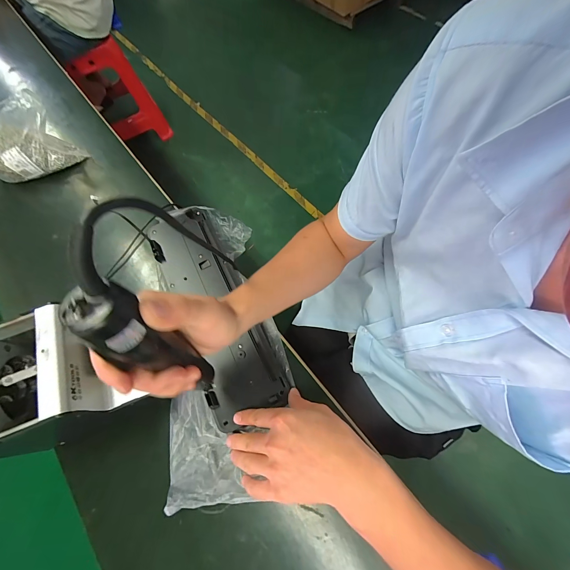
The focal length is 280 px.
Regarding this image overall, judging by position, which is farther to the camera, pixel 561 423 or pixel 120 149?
pixel 120 149

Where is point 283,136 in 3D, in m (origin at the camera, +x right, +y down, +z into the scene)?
(-0.010, -0.897, 1.688)

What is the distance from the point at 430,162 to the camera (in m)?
0.247

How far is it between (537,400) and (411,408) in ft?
0.643

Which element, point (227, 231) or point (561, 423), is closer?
point (561, 423)

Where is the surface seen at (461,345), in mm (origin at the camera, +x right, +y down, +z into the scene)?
(178, 61, 282)

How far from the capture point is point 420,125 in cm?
23.5

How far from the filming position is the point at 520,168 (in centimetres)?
17.4

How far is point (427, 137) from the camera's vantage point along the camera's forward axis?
0.236 meters

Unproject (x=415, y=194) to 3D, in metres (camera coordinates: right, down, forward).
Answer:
(0.129, -0.089, 0.275)

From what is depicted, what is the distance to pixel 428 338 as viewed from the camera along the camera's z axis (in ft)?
1.044

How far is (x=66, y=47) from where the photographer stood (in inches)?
44.14

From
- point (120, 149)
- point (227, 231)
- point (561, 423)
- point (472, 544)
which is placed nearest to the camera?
point (561, 423)

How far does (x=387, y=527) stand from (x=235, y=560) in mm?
201

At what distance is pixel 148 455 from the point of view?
0.382 metres

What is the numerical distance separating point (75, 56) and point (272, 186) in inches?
37.78

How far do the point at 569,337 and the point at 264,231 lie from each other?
1200mm

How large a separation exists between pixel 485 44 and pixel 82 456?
1.955ft

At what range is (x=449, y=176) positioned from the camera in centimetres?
24.0

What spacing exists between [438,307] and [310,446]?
0.207 metres

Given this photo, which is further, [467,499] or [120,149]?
[467,499]

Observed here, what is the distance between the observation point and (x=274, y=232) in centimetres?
133.2

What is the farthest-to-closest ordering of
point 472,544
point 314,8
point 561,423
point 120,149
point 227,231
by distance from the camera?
1. point 314,8
2. point 472,544
3. point 120,149
4. point 227,231
5. point 561,423
